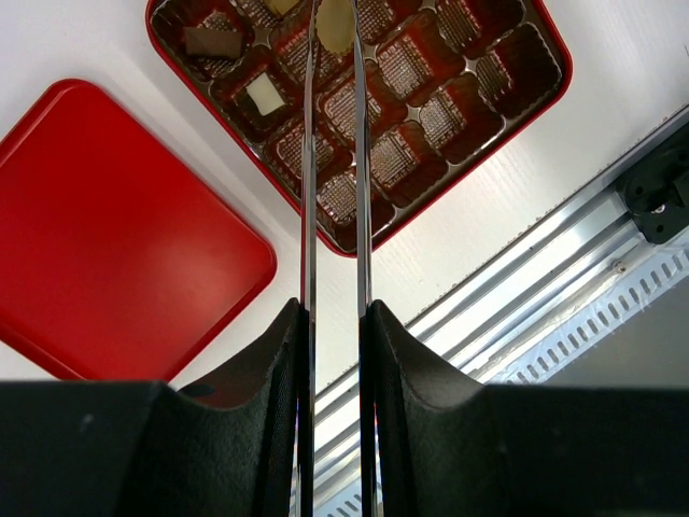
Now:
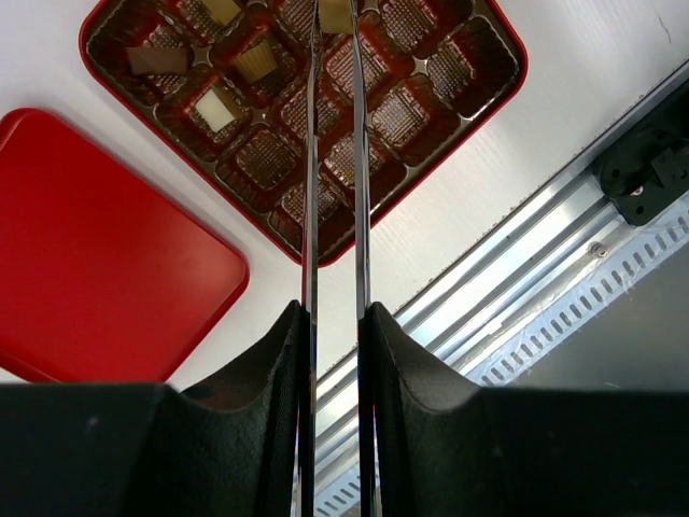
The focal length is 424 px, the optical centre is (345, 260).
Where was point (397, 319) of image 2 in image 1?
[418, 323]
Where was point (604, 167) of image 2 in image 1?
[629, 184]
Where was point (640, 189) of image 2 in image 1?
[662, 207]
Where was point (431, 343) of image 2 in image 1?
[448, 351]
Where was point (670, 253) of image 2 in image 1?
[686, 274]
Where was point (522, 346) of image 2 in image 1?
[539, 359]
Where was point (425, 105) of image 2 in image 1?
[464, 109]
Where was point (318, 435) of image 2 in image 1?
[327, 442]
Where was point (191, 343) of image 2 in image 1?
[208, 334]
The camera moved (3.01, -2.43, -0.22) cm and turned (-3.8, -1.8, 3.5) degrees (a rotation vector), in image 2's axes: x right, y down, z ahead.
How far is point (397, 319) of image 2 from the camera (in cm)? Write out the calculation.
Same point in image 1: (418, 323)
Lens distortion: small
Without the rotation = (418, 323) rotated by (3.8, 1.8, -3.5) degrees = (434, 290)
Shift in x = 434 - 397 = 37 px
Pixels from centre = 434 - 345 = 89 px
Depth = (focal length * move right - pixels from centre * move ahead) / shift = (424 * 3.01 - 89 * (-0.22)) / 37 = (1276.24 - (-19.58)) / 37 = 1295.82 / 37 = 35.0 cm
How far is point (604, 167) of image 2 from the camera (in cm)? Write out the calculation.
Same point in image 1: (629, 184)
Lens distortion: small
Without the rotation = (629, 184) rotated by (3.8, 1.8, -3.5) degrees = (647, 134)
Shift in x = 647 - 604 = 43 px
Pixels from centre = 647 - 345 = 302 px
Depth = (focal length * move right - pixels from centre * move ahead) / shift = (424 * 3.01 - 302 * (-0.22)) / 43 = (1276.24 - (-66.44)) / 43 = 1342.68 / 43 = 31.2 cm
